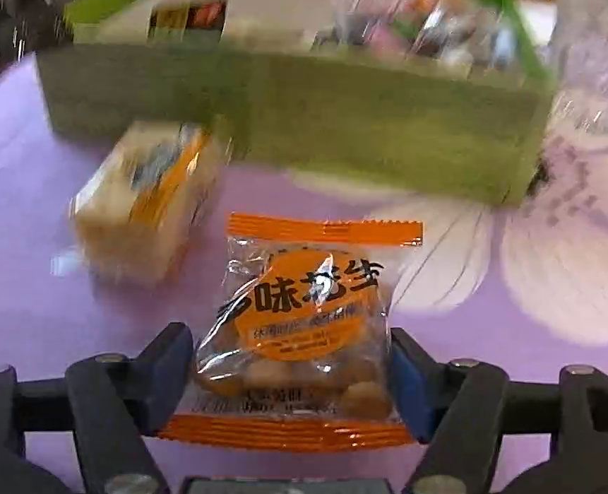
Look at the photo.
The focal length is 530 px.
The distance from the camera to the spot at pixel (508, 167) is 24.0 centimeters.
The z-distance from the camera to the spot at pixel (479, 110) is 22.4 centimeters.
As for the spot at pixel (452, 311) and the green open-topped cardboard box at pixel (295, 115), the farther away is the green open-topped cardboard box at pixel (295, 115).
